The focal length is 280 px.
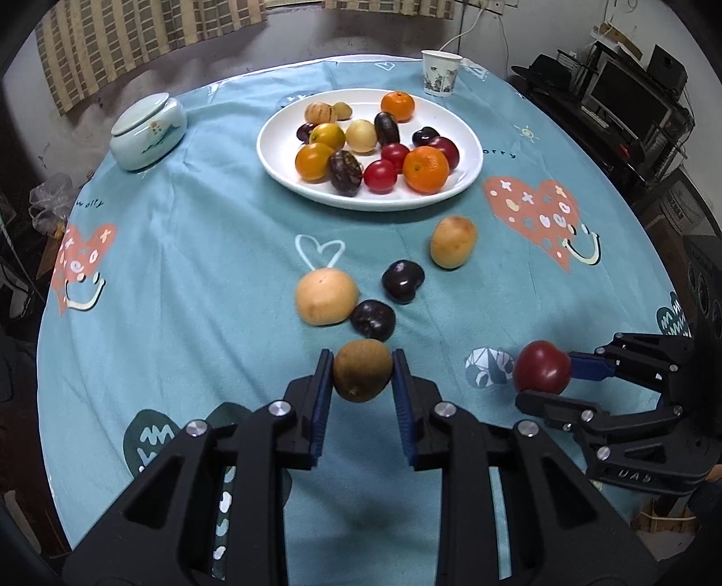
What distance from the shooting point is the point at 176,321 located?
0.195m

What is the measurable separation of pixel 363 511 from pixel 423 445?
12.8cm

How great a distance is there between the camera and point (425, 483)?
14.9 centimetres

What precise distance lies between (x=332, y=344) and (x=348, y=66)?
54.6cm

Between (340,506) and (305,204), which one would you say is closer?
(340,506)

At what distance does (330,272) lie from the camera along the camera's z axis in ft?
0.642

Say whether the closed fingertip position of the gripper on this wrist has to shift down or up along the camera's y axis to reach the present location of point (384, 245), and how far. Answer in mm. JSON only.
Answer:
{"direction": "up", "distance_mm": 70}

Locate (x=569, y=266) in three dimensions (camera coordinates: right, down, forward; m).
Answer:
(0.227, -0.022, 0.239)

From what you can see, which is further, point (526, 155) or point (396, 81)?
point (396, 81)

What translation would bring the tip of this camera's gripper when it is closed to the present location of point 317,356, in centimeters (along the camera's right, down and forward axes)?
(-3.1, 1.6, 6.2)

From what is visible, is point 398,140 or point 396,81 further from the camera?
point 396,81

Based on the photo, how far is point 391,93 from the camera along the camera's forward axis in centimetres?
30.5

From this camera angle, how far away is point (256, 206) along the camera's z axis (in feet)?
0.819

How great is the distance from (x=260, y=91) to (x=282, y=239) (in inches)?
14.57

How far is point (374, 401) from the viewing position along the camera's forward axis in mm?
178

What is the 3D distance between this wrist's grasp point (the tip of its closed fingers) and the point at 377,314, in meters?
0.061

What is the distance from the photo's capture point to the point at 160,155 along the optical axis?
296 millimetres

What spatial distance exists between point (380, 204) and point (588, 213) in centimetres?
30.3

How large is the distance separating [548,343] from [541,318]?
0.277ft

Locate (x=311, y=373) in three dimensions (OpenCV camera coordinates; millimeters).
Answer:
(-35, 61, 186)

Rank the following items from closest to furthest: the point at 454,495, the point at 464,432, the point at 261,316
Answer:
the point at 454,495 < the point at 464,432 < the point at 261,316

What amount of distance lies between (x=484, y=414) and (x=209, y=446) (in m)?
0.183

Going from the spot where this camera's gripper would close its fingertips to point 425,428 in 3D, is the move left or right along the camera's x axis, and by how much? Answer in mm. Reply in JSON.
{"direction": "right", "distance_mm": 19}

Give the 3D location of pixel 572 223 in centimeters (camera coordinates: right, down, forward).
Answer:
(26.4, -7.8, 26.5)

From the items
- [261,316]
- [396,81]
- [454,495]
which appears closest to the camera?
[454,495]

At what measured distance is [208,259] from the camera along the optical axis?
0.740 ft

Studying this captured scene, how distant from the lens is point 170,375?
0.570 ft
